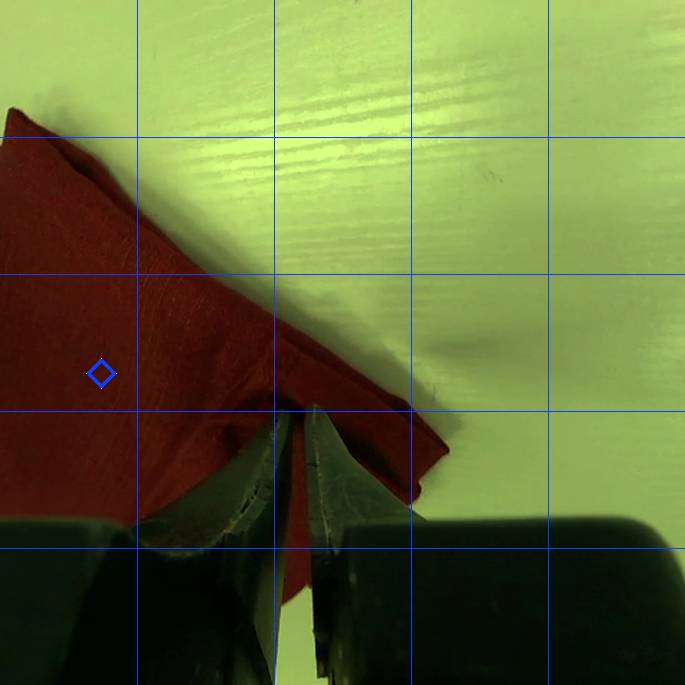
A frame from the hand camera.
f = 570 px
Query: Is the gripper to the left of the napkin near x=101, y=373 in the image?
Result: no
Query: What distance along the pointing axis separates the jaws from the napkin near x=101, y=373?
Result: 5.1 centimetres
